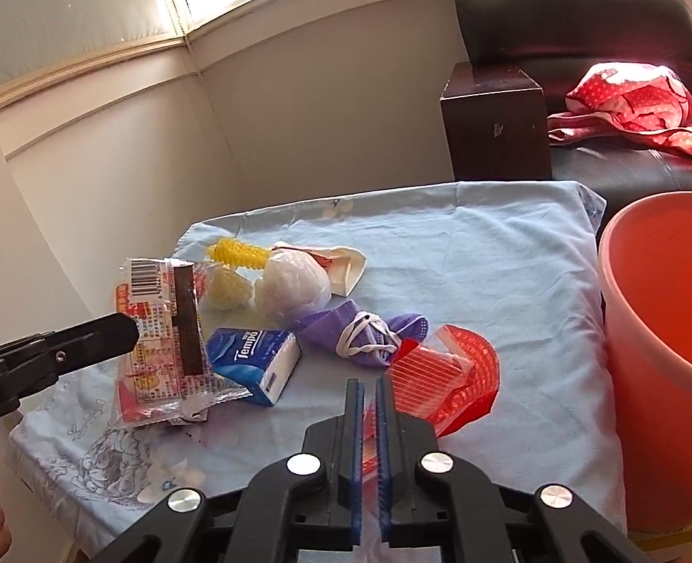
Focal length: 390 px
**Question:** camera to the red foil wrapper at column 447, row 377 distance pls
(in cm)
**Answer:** The depth is 14.9 centimeters.

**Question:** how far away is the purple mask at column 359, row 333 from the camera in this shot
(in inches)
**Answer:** The purple mask at column 359, row 333 sits about 10.2 inches away.

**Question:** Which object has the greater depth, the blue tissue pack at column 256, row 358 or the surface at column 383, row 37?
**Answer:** The surface at column 383, row 37 is the farther one.

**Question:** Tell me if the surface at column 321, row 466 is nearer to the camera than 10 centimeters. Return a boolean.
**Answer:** true

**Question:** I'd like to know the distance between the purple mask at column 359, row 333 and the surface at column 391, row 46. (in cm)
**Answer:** Best guess: 121.8 centimeters.

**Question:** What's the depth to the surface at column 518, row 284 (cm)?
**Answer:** That's 27.2 centimeters.

